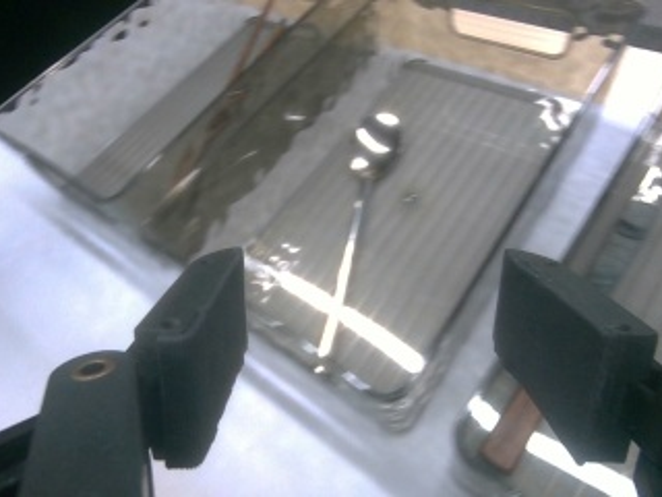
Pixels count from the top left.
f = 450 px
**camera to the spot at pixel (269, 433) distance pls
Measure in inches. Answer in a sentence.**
The z-distance from the camera to the spot at pixel (269, 433) is 9.2 inches.

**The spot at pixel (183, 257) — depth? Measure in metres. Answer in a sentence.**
In camera coordinates, the spot at pixel (183, 257) has a depth of 0.299 metres.

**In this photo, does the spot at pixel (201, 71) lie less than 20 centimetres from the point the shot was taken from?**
No

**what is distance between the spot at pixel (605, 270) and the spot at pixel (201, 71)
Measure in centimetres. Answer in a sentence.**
The estimated distance from the spot at pixel (201, 71) to the spot at pixel (605, 270) is 36.6 centimetres.

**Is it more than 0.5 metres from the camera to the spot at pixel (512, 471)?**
No

